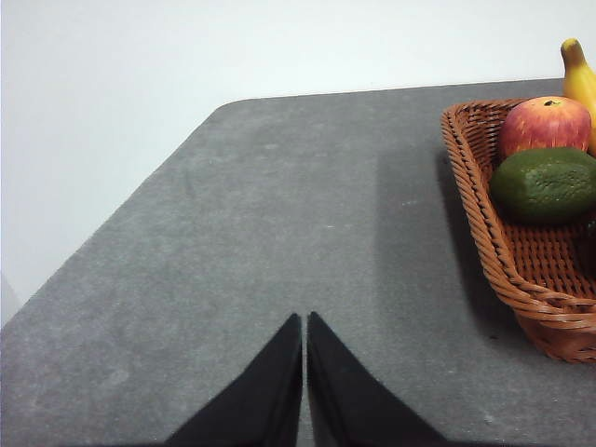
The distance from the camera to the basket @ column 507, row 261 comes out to 22 cm.
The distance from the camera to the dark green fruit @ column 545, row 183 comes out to 29 cm.
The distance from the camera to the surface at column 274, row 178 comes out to 47 cm.
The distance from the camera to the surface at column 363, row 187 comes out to 43 cm.
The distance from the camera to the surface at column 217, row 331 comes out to 28 cm.
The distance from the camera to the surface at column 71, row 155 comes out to 84 cm.
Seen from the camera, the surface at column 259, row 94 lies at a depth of 73 cm.
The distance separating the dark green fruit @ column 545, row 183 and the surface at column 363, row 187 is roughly 17 cm.
